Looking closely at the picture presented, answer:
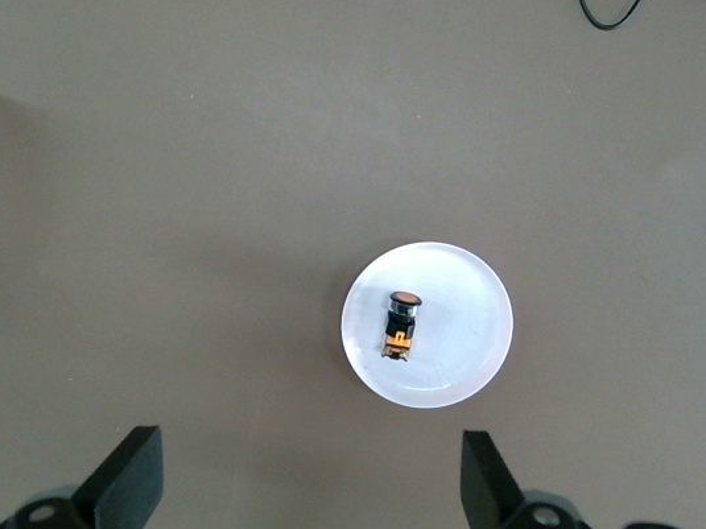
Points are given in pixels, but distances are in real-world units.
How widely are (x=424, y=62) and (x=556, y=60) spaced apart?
0.455 feet

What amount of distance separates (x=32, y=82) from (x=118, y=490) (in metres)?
0.56

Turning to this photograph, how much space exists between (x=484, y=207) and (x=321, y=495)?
15.03 inches

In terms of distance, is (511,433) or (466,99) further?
(511,433)

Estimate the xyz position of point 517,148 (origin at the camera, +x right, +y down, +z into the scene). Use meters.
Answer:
(0.176, -0.124, 0.544)

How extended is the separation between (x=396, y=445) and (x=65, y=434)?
1.269 ft

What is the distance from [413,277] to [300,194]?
0.15 metres

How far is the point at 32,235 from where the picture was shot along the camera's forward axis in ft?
1.84

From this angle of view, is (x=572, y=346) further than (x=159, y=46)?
Yes

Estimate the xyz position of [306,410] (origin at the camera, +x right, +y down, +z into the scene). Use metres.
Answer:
(-0.053, 0.168, 0.587)

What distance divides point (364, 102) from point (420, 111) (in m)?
0.06

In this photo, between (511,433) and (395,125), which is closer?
(395,125)

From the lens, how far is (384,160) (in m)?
0.55

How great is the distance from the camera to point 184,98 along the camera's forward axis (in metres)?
0.54

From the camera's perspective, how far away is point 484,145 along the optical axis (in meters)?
0.54

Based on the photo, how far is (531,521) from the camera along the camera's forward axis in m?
0.10

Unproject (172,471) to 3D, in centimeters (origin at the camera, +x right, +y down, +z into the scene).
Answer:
(-21.2, 24.3, 59.9)

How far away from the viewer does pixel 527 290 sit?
1.855ft

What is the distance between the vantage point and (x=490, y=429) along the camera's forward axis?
23.18 inches

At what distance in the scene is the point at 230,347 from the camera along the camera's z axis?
0.58 metres

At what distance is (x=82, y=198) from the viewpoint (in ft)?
1.82
